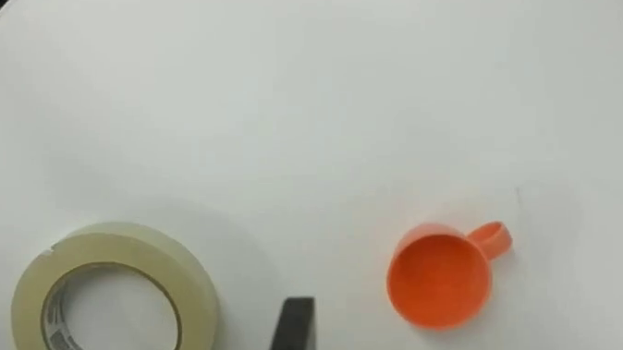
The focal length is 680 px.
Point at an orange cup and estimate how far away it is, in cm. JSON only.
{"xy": [439, 281], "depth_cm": 41.6}
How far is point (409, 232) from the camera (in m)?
0.417
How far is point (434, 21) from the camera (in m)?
0.384
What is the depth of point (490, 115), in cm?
40.0
